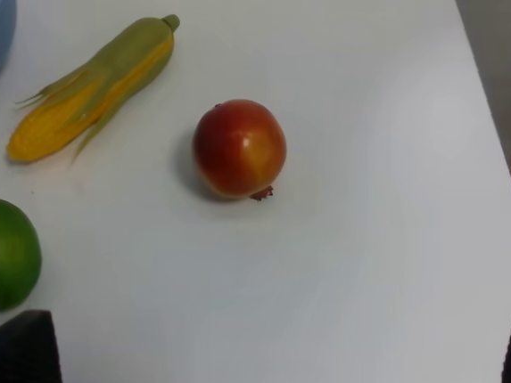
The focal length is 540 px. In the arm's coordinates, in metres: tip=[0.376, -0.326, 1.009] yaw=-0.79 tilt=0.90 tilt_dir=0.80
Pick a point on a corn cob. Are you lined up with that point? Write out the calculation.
Corn cob: at (82, 100)
Where the gripper would land if it went straight down: below the image
Error right in the image: about -0.164 m
Error up in the image: about 0.274 m
Image right, in the arm's axes = (cos(yaw), sin(yaw)) = (cos(-0.79), sin(-0.79)) = (0.704, -0.710)
Image up, in the arm's axes = (-sin(yaw), cos(yaw)) = (0.710, 0.704)
Move = error right * image right + error up * image up = -0.164 * (0.704, -0.710) + 0.274 * (0.710, 0.704) = (0.079, 0.309) m
Goal = tip + move = (0.376, -0.326) + (0.079, 0.309) = (0.455, -0.017) m
Length of the move = sqrt(0.079^2 + 0.309^2) = 0.319 m
Lined up (within 0.02 m)? 0.319 >= 0.02, so no
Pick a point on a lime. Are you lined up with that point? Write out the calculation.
Lime: at (13, 247)
Where the gripper would land if it went straight down: below the image
Error right in the image: about -0.181 m
Error up in the image: about 0.130 m
Image right, in the arm's axes = (cos(yaw), sin(yaw)) = (cos(-0.79), sin(-0.79)) = (0.704, -0.710)
Image up, in the arm's axes = (-sin(yaw), cos(yaw)) = (0.710, 0.704)
Move = error right * image right + error up * image up = -0.181 * (0.704, -0.710) + 0.130 * (0.710, 0.704) = (-0.035, 0.220) m
Goal = tip + move = (0.376, -0.326) + (-0.035, 0.220) = (0.341, -0.106) m
Length of the move = sqrt((-0.035)^2 + 0.220^2) = 0.223 m
Lined up (within 0.02 m)? 0.223 >= 0.02, so no
